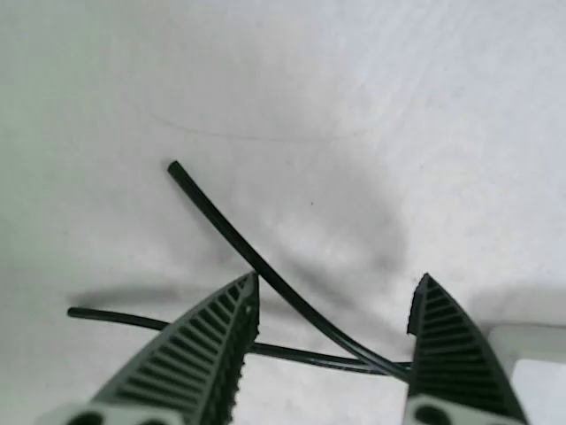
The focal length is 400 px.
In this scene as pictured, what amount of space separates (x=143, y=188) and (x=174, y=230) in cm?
1.6

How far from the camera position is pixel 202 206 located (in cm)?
12.1

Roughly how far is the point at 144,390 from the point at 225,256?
5.2 cm

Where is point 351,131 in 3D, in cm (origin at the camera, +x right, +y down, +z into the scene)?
(2.2, -2.1, 11.4)

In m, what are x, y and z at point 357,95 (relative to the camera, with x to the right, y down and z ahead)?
(0.023, -0.031, 0.110)

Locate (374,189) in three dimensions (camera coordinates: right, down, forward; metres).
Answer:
(0.030, -0.005, 0.119)

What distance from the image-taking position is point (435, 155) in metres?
0.115

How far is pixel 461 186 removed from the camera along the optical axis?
4.62 inches

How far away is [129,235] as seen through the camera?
0.420 ft

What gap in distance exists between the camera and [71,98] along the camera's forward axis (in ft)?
0.378

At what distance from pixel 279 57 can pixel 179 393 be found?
0.279ft

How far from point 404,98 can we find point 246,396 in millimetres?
114

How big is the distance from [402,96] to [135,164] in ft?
0.259

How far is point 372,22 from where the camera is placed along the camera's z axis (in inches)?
4.10

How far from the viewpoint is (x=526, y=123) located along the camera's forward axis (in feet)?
0.362

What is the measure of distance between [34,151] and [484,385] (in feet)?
0.431

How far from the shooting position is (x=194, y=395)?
0.084 meters

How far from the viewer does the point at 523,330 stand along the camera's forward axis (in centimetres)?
12.5
